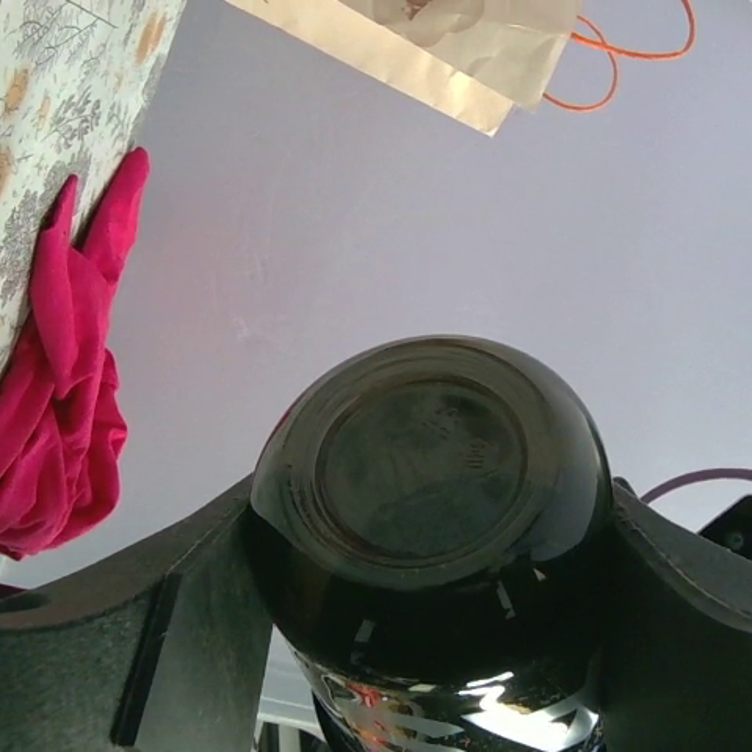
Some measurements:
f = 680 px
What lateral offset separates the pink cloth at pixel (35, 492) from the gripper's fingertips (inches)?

11.1 in left

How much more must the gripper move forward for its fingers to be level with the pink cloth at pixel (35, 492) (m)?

0.160 m

